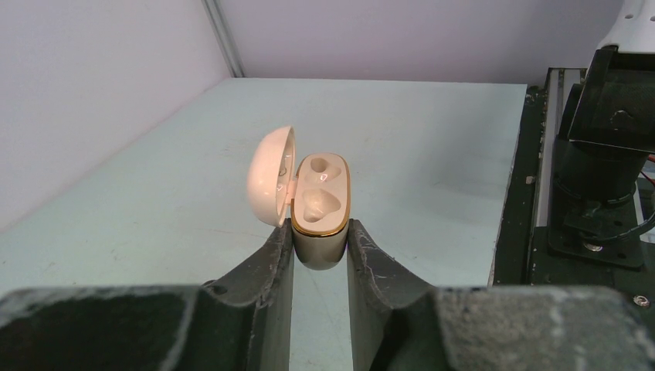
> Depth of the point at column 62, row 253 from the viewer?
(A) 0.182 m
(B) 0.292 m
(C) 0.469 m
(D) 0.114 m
(C) 0.469 m
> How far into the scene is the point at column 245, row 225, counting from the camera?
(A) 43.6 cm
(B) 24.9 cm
(A) 43.6 cm
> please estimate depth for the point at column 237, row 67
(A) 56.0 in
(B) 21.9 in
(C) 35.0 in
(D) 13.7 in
(C) 35.0 in
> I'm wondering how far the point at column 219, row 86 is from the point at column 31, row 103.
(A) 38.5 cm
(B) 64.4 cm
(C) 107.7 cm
(A) 38.5 cm
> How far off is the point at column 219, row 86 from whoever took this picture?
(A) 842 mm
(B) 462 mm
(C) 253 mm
(A) 842 mm
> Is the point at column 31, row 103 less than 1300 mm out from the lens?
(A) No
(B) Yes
(B) Yes
